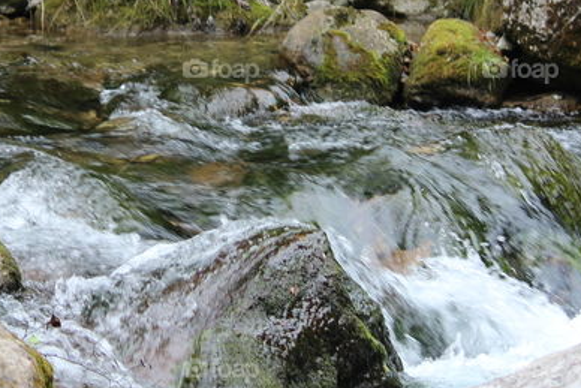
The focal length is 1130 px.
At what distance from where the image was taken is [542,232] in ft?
18.0

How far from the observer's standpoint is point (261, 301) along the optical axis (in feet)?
12.9

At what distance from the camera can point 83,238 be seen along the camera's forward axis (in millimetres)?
4673

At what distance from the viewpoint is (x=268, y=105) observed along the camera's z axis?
683cm

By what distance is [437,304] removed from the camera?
4.78 metres

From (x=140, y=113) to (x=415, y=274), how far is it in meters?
2.19

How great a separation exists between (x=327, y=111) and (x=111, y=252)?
8.42 feet

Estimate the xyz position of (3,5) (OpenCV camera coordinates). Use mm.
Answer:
(-2192, -1439, 8440)

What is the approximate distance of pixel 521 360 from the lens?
454cm

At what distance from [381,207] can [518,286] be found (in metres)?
0.71

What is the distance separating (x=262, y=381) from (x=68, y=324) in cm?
73

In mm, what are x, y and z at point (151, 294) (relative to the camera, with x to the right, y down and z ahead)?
(-502, 362, 4105)

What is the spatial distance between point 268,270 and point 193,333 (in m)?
0.34

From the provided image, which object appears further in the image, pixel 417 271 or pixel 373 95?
pixel 373 95

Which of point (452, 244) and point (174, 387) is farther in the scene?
point (452, 244)

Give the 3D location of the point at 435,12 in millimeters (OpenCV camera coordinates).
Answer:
(1053, -1327, 8317)

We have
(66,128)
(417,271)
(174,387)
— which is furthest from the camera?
(66,128)

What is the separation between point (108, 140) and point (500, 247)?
2.11 metres

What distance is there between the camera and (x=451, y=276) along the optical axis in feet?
16.4

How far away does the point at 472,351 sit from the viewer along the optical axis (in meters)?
4.57

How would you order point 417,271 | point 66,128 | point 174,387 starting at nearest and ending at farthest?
point 174,387
point 417,271
point 66,128

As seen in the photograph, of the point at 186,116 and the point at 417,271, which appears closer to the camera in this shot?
the point at 417,271

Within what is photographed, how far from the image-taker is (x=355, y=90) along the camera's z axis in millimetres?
7111
